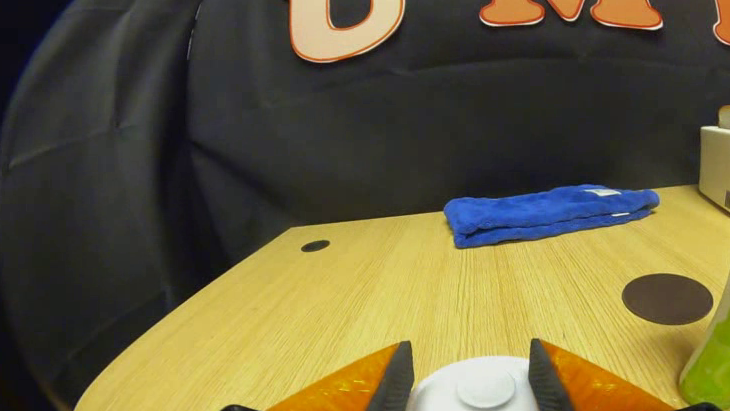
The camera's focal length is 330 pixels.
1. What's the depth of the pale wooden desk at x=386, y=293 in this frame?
15.1 inches
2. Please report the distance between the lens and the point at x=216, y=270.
30.8 inches
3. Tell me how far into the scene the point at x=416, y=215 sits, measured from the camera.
27.0 inches
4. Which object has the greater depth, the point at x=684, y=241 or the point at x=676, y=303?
The point at x=684, y=241
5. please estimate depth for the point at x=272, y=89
27.8 inches
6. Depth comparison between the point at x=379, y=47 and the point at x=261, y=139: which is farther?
The point at x=261, y=139
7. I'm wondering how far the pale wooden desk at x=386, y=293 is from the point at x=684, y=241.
16.2 inches
